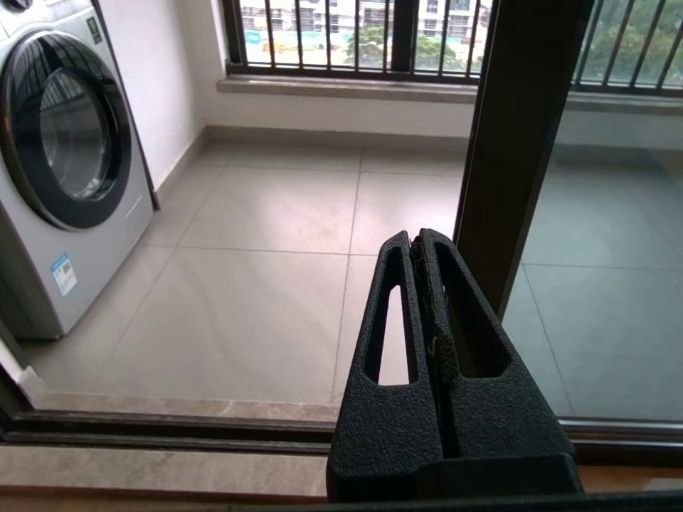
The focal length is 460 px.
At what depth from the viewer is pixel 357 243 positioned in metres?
1.66

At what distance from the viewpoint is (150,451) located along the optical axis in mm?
966

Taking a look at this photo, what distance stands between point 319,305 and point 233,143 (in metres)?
1.12

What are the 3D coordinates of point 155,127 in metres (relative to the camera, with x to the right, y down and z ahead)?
(-0.662, -0.459, 1.694)

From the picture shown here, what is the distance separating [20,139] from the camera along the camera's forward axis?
101.7 centimetres

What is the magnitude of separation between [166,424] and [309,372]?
38.4 cm

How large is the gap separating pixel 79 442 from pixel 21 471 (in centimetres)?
10.8

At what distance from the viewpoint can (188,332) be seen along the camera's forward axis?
53.16 inches

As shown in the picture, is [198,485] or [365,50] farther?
[365,50]

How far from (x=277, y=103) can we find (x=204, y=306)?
112.6cm

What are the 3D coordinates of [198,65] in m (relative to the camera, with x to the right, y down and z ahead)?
(-0.604, -0.809, 1.992)

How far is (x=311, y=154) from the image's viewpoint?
216.3 cm

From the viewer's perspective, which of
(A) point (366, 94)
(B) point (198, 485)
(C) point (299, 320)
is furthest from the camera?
(A) point (366, 94)

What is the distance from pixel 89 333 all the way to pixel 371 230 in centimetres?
95.3

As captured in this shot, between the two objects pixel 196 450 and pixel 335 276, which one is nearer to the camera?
pixel 196 450

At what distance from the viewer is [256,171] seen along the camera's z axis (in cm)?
204.7

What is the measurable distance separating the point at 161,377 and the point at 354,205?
954mm

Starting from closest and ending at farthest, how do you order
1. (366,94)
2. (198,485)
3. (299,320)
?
1. (198,485)
2. (299,320)
3. (366,94)

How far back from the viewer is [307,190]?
1.93m

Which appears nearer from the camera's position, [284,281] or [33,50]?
[33,50]

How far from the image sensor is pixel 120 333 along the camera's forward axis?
4.470 ft

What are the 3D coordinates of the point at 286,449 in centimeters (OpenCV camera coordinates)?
(-11.6, 41.0, 97.4)

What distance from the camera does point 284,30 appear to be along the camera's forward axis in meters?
2.10
